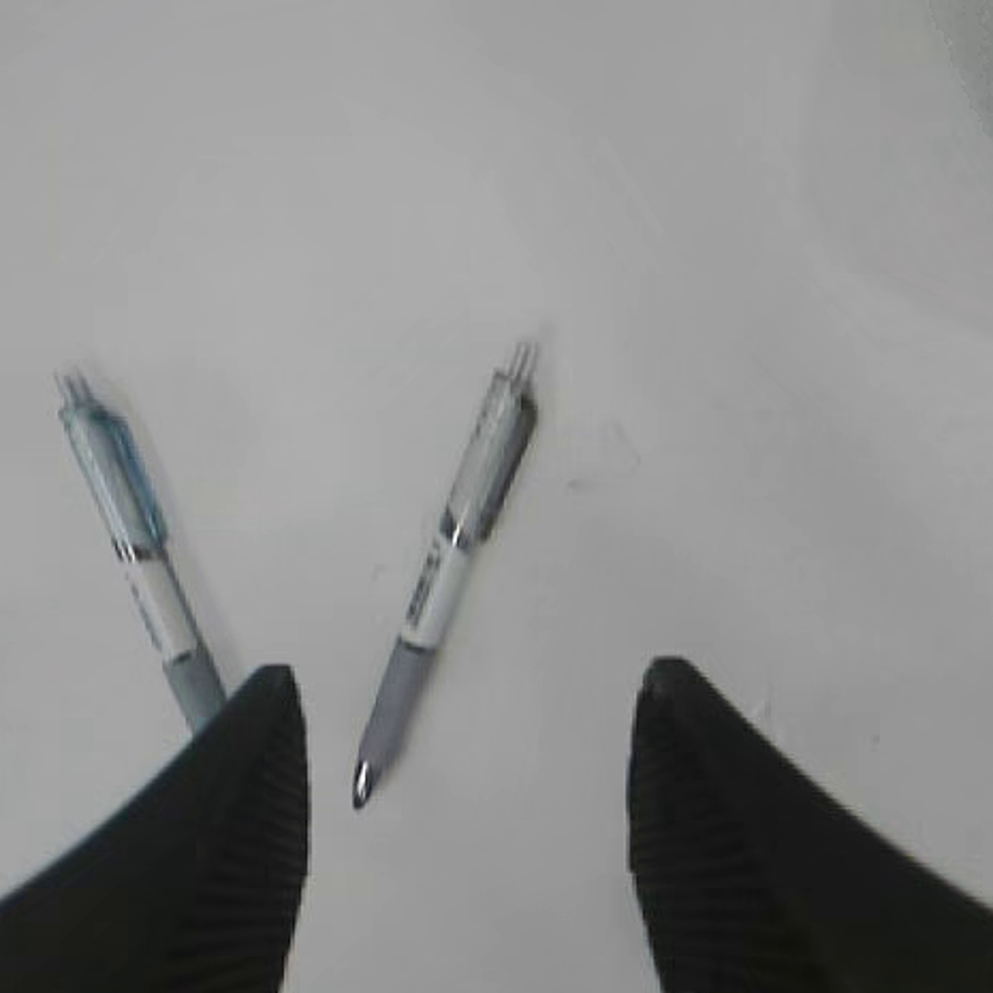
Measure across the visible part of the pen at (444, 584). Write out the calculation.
True span ≈ 14.2 cm
Endpoints: (364, 803), (534, 345)
Span in the image = sqrt((534 - 364)^2 + (803 - 345)^2) = 489 px
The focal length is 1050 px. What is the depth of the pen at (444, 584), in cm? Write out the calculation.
Distance = focal length * true span / span in the image = 1050 * 14.2 / 489 = 30.5 cm
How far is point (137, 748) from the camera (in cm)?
32.8
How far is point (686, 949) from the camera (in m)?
0.10
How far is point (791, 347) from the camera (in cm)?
28.1
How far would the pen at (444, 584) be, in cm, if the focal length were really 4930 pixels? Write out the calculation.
Distance = focal length * true span / span in the image = 4930 * 14.2 / 489 = 143.2 cm
